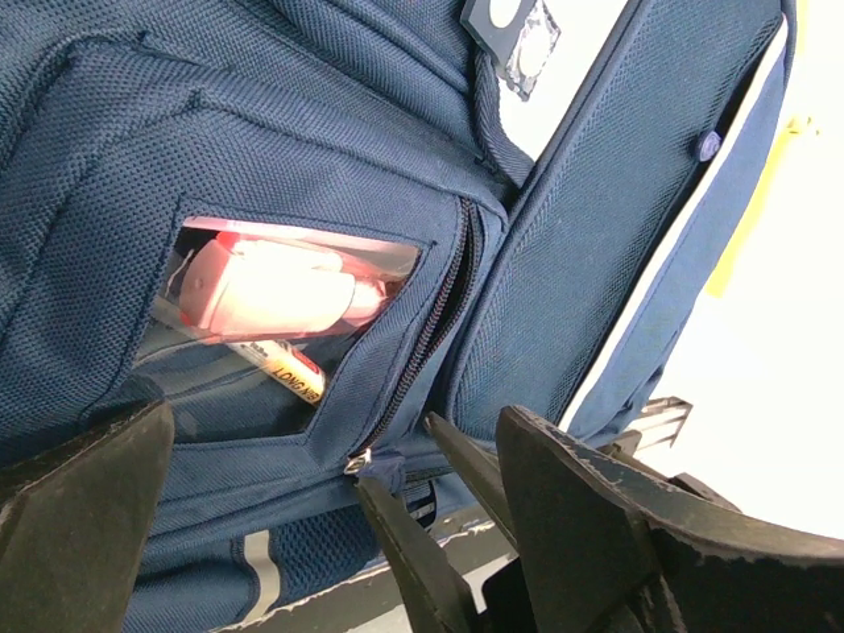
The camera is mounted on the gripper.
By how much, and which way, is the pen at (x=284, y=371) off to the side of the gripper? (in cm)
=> left by 1.5 cm
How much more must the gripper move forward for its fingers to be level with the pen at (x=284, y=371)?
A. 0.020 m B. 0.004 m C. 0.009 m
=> A.
